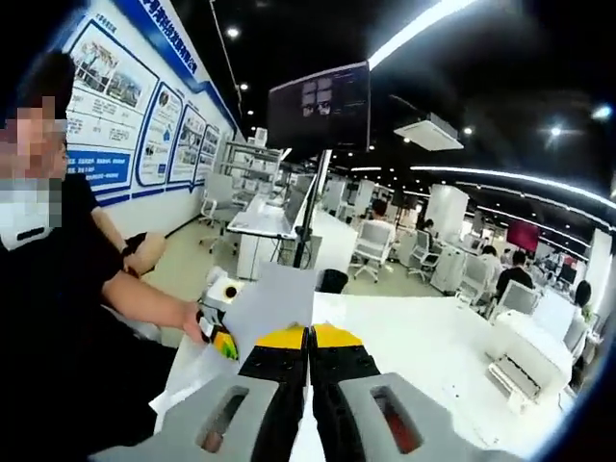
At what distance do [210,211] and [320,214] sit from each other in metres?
1.564

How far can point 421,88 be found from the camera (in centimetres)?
184.1

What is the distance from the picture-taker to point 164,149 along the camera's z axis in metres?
1.737

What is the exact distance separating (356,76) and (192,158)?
9.940 feet

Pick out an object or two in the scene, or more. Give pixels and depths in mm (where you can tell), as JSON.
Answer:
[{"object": "sheets", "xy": [271, 303]}, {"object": "dark monitor", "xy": [319, 107], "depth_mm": 691}, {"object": "white table", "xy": [433, 356], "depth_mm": 409}]

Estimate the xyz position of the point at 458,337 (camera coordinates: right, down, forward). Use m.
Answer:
(0.532, 0.366, 0.500)

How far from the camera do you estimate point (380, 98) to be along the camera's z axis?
2491 mm

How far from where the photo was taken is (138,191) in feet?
4.699

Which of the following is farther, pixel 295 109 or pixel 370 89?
pixel 295 109

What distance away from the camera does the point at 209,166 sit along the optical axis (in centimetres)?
375.3

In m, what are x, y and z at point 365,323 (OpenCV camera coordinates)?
(0.167, 0.263, 0.538)

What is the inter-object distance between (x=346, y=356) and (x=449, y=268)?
12.119 feet

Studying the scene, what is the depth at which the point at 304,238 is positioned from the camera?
0.904 metres

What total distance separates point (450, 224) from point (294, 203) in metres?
6.006

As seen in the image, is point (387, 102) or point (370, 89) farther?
point (387, 102)

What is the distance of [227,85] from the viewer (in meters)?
2.818

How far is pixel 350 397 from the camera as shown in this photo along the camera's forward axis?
1.90 inches

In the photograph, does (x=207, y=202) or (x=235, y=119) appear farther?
(x=235, y=119)
